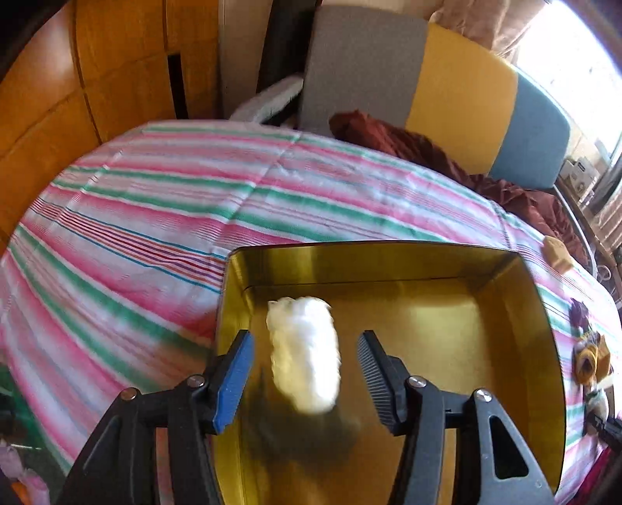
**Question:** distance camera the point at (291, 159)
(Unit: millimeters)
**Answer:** 294 mm

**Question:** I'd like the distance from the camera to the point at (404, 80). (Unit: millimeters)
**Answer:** 545 mm

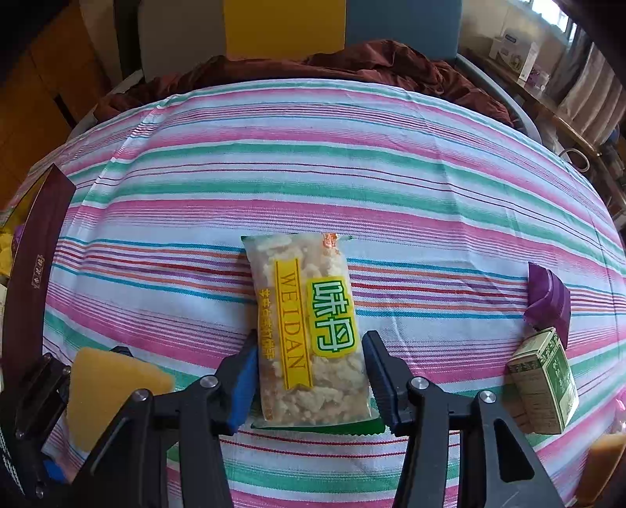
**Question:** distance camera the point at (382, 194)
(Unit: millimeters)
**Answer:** 159 mm

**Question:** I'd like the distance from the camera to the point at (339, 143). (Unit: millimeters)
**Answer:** 180 mm

